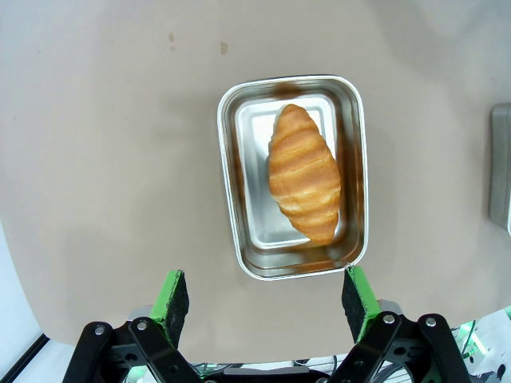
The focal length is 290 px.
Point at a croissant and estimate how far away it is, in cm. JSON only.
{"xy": [304, 183], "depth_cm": 25.8}
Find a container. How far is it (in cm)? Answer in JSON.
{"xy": [274, 250], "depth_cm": 32.3}
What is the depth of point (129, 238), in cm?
32.4
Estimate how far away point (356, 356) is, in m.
0.07
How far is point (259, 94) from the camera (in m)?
0.26
